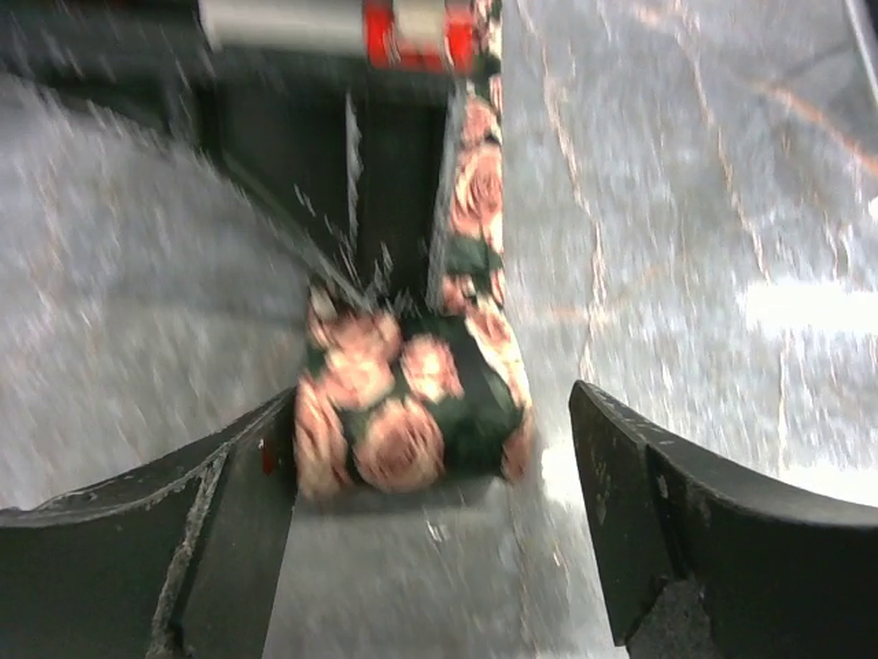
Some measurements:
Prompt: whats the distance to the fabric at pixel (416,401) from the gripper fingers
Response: 25mm

